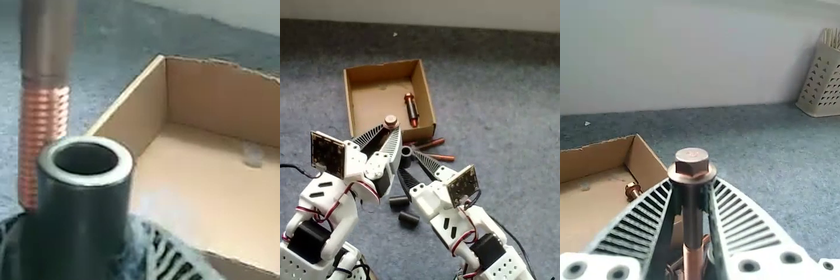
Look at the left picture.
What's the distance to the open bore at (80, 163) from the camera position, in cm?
11.5 centimetres
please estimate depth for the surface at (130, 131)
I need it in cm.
33.4 centimetres
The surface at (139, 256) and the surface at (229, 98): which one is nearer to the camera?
the surface at (139, 256)
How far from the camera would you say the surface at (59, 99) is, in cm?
12.1 centimetres
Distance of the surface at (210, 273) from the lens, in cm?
10.4 centimetres
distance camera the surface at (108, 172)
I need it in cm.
10.7 centimetres
